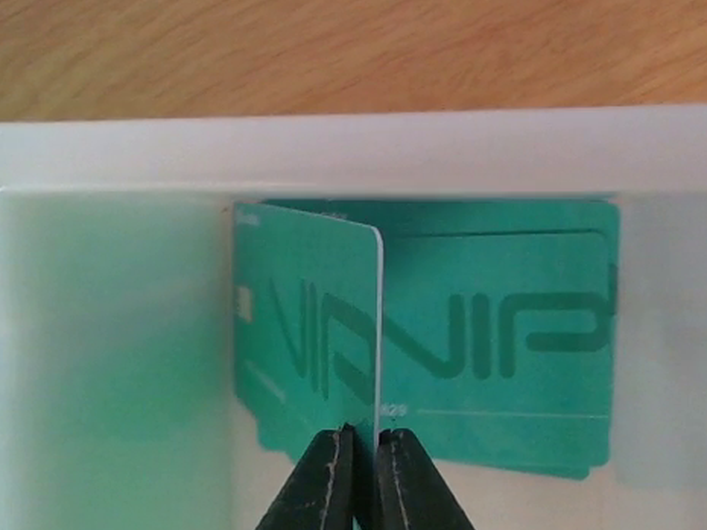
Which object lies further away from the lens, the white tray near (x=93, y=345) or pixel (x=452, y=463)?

Pixel (x=452, y=463).

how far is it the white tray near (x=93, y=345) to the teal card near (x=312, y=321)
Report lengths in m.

0.042 meters.

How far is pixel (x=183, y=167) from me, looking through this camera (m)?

0.083 meters.

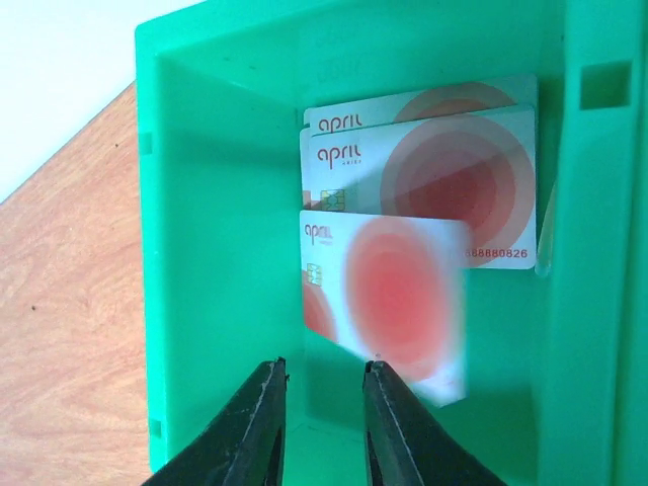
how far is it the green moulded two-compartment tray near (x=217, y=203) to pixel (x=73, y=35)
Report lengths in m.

0.140 meters.

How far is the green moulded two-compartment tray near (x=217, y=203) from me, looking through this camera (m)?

0.136 meters.

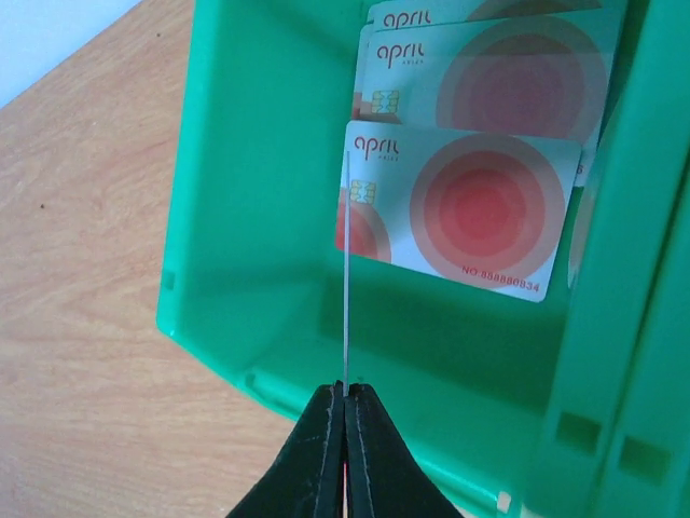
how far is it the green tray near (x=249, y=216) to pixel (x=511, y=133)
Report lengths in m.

0.093 meters.

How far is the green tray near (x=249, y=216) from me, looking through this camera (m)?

0.143 meters.

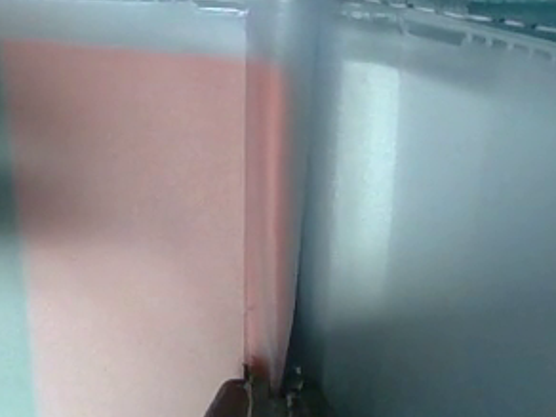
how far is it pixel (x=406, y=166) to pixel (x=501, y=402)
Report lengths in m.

0.027 meters.

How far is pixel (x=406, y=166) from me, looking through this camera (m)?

0.077 meters.

